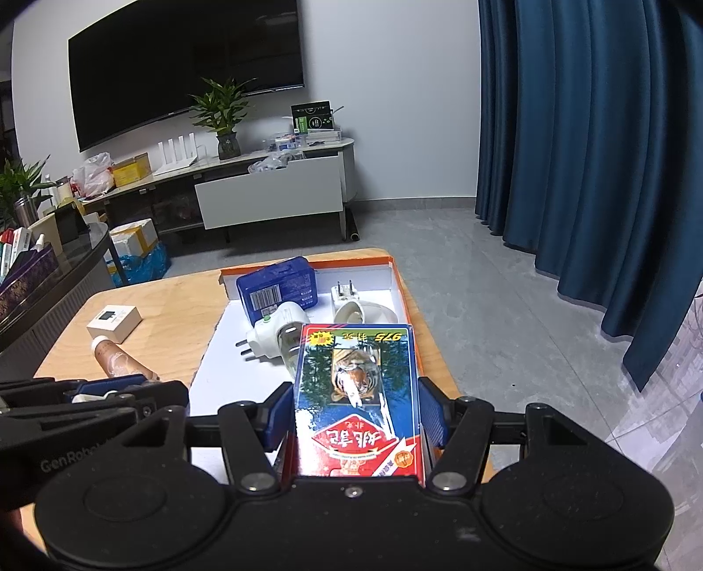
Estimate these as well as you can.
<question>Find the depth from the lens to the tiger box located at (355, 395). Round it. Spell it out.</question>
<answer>thirteen centimetres</answer>
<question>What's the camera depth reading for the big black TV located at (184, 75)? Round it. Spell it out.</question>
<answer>one hundred seventeen centimetres</answer>
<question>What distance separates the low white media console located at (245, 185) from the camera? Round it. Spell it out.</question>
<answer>one hundred nineteen centimetres</answer>
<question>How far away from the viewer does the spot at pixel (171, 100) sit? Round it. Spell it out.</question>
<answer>one hundred twenty-four centimetres</answer>
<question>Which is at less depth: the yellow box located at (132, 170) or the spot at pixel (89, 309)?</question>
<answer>the spot at pixel (89, 309)</answer>
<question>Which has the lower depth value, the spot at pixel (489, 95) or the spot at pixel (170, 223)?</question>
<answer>the spot at pixel (489, 95)</answer>
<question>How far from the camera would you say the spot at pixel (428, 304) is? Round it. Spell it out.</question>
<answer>one hundred six centimetres</answer>
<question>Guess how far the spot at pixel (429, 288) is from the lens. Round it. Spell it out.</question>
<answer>one hundred fourteen centimetres</answer>
